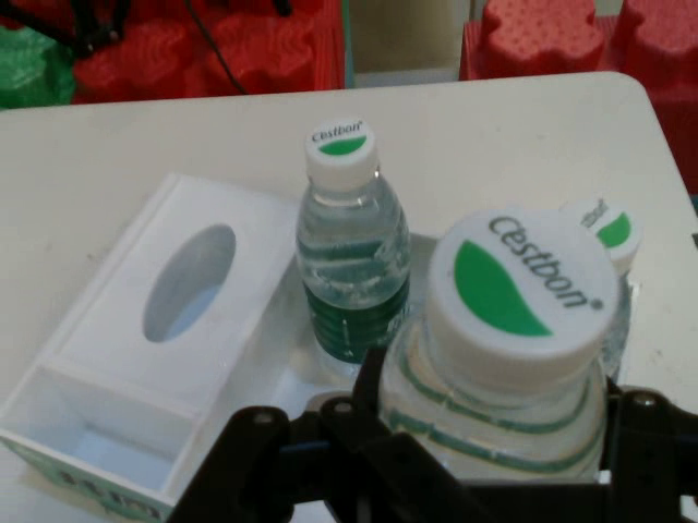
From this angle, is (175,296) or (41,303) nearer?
(175,296)

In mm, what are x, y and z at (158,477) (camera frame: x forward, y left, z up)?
(394, 113, -129)

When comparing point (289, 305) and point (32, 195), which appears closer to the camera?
point (289, 305)

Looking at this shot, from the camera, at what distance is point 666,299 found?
17.63 inches

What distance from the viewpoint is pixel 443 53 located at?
1.483 metres

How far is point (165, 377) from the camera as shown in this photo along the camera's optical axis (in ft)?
1.161

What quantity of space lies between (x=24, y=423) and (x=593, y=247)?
33.5cm

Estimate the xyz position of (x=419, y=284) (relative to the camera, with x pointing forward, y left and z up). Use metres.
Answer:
(0.436, -0.046, -0.016)

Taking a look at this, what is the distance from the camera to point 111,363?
362mm

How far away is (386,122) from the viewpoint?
1.883ft

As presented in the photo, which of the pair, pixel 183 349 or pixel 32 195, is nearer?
pixel 183 349

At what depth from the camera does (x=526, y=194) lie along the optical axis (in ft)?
1.681

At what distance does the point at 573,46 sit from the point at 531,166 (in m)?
0.253

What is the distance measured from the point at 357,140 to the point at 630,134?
1.128 ft

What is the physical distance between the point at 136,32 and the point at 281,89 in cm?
19.1

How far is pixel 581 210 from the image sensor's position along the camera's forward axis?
25.3cm

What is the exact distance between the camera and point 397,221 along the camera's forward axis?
0.322 meters
